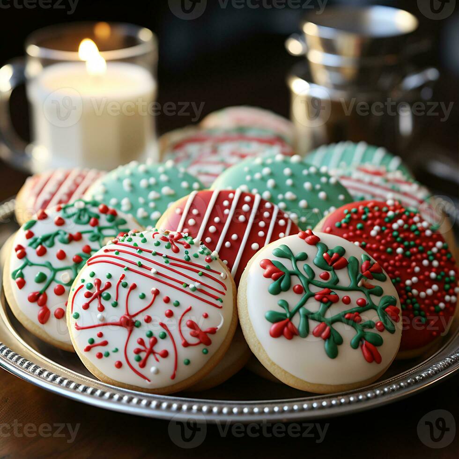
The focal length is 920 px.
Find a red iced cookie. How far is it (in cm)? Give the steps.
Pixel: (229, 223)
Edges: (164, 213), (296, 232)
Size in pixels = sqrt((296 - 164)^2 + (232 - 213)^2) = 133 px
Actual size: about 6.4 cm
Distance = focal length * actual size / size in pixels = 920 * 6.4 / 133 = 44.3 cm
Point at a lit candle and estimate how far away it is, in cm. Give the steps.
Pixel: (92, 113)
Edges: (33, 124), (154, 99)
Size in pixels = sqrt((154 - 33)^2 + (124 - 99)^2) = 124 px
Actual size: about 8.3 cm
Distance = focal length * actual size / size in pixels = 920 * 8.3 / 124 = 61.6 cm
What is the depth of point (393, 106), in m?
0.635
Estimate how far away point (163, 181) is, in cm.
48.2
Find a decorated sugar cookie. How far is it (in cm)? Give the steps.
Pixel: (152, 312)
Edges: (70, 332), (234, 291)
Size in pixels = sqrt((234 - 70)^2 + (332 - 291)^2) = 169 px
Actual size: about 7.5 cm
Distance = focal length * actual size / size in pixels = 920 * 7.5 / 169 = 40.8 cm
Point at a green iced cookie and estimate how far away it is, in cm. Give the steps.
Pixel: (287, 186)
Edges: (227, 169), (351, 202)
Size in pixels = sqrt((351 - 227)^2 + (202 - 169)^2) = 128 px
Actual size: about 6.6 cm
Distance = focal length * actual size / size in pixels = 920 * 6.6 / 128 = 47.4 cm
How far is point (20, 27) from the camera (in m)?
0.774
